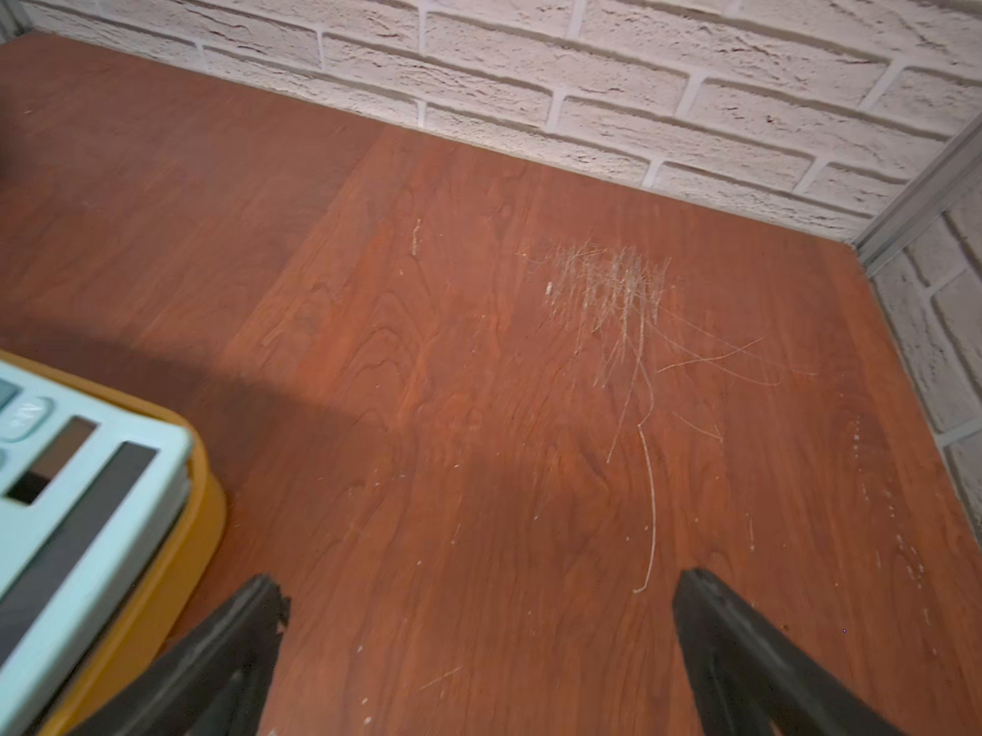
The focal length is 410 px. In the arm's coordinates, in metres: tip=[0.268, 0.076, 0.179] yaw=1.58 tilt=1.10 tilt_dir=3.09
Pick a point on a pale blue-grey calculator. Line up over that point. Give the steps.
Pale blue-grey calculator: pixel (50, 479)
Going straight down, the gripper lands at: (446, 649)
Offset right in the picture: about -0.173 m
Offset up in the picture: about 0.047 m
Picture right, in the arm's axes = (cos(yaw), sin(yaw)) = (cos(1.58), sin(1.58)) = (-0.009, 1.000)
Picture up, in the arm's axes = (-sin(yaw), cos(yaw)) = (-1.000, -0.009)
Move = offset right * picture right + offset up * picture up = -0.173 * (-0.009, 1.000) + 0.047 * (-1.000, -0.009) = (-0.045, -0.173) m
Goal = tip + move = (0.268, 0.076) + (-0.045, -0.173) = (0.223, -0.097) m
Distance to move = sqrt((-0.045)^2 + (-0.173)^2) = 0.179 m
Already lined up (within 0.02 m)? 0.179 >= 0.02, so no
